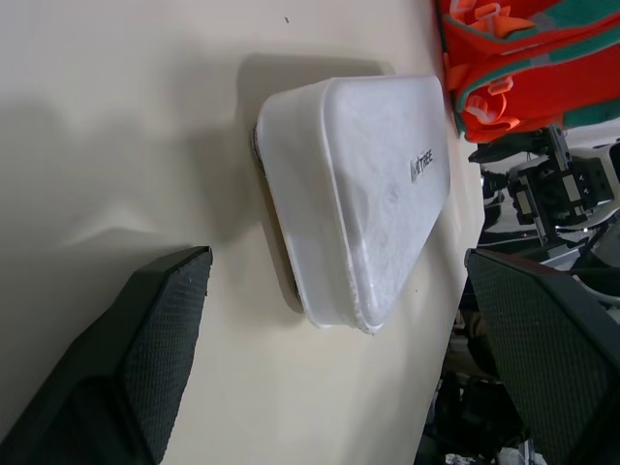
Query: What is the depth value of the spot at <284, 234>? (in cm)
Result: It's 12.0 cm away.
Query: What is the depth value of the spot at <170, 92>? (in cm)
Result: It's 9.3 cm away.
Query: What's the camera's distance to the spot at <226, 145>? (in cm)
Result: Close to 10.8 cm.
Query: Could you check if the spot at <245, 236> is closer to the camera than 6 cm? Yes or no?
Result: no
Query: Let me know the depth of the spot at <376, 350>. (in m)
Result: Maybe 0.196 m.
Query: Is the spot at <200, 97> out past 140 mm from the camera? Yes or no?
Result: no
